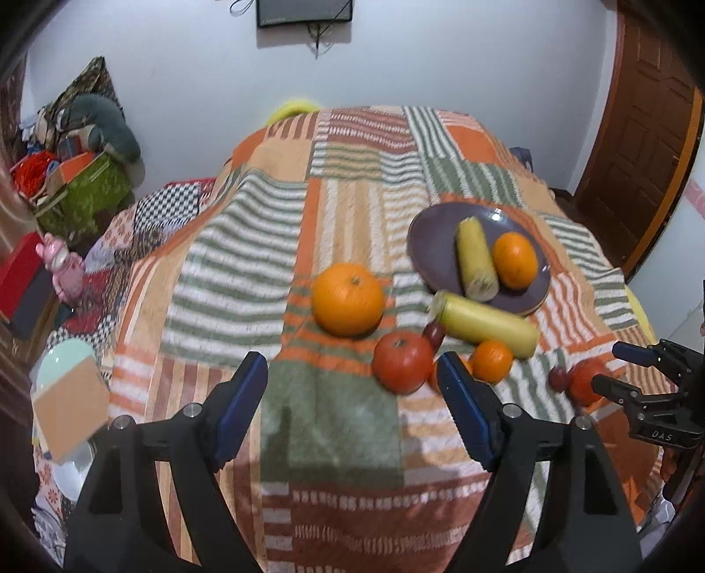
**Question:** How broad is the fruit at pixel (346, 293)?
[A] 12.0 cm [B] 6.4 cm
**Answer:** [B]

**Question:** Quick one: depth of the fruit at pixel (346, 293)?
[A] 46.8 cm [B] 22.5 cm
**Answer:** [B]

**Question:** What distance separates the orange at pixel (515, 259) from the camera?
[A] 44.0 cm [B] 25.0 cm
**Answer:** [B]

**Question:** What's the as-the-crow-flies distance from the orange at pixel (515, 259) to the purple plate at pixel (432, 231)?
[A] 11.2 cm [B] 7.8 cm
**Answer:** [A]

**Question:** Camera-to-striped patchwork cloth at pixel (346, 474) range?
[A] 14.9 cm [B] 10.5 cm
**Answer:** [A]

**Question:** distance camera the purple plate at pixel (432, 231)
[A] 6.9 cm [B] 32.5 cm [C] 11.6 cm [D] 19.4 cm
**Answer:** [B]

